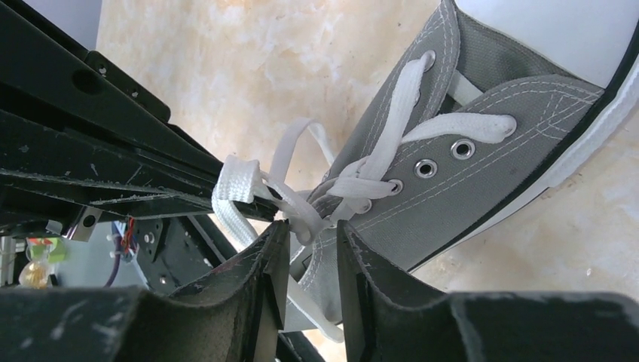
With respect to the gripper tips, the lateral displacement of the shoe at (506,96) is 0.073 m to the right.
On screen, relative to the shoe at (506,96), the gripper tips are lower.
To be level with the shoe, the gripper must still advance 0.021 m.
